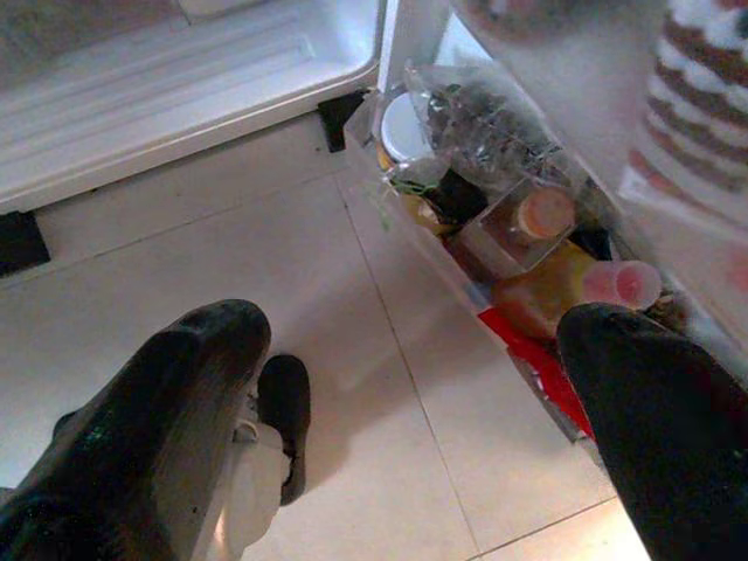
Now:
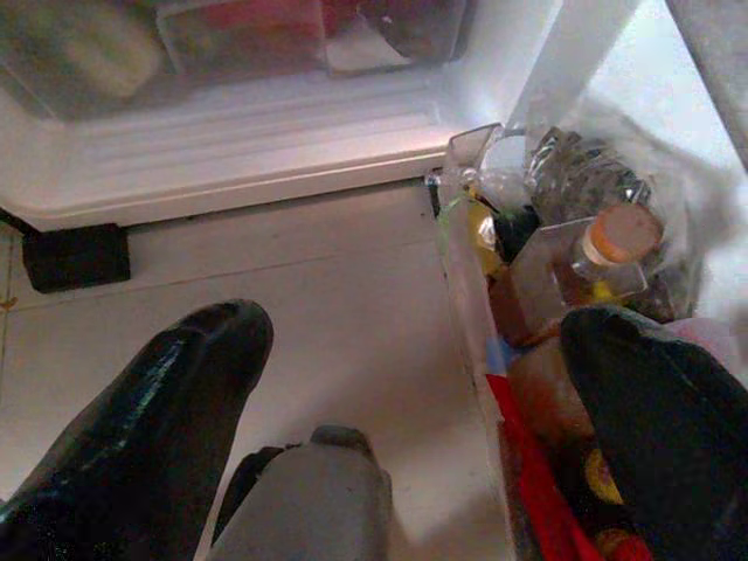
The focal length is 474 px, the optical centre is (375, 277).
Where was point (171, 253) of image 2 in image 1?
[84, 229]
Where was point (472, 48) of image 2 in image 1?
out of view
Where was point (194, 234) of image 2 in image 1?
[101, 206]
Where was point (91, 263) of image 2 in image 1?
[9, 253]
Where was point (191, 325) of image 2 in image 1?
on the gripper
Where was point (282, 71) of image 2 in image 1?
[140, 25]
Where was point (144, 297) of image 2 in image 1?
[71, 275]
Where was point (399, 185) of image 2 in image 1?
[289, 123]
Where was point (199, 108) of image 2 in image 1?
[64, 81]
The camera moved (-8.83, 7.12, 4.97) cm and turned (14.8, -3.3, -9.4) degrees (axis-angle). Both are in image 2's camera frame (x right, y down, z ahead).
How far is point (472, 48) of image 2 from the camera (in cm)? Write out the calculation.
Match in image 1: out of view, so can't triangulate
Depth ≈ 55.6 cm
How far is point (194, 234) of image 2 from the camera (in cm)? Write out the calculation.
Match in image 1: (101, 206)
Lens distortion: small
Corrected for the turn = (101, 206) rotated by (-14.8, 3.3, 9.4) degrees = (145, 289)
Parallax in y = 289 - 234 = 55 px
Pixels from centre = 289 - 277 = 12 px
Depth = (focal length * move down - pixels from centre * move ahead) / parallax = (474 * 7.12 - 12 * 4.97) / 55 = (3374.88 - 59.64) / 55 = 3315.24 / 55 = 60.3 cm
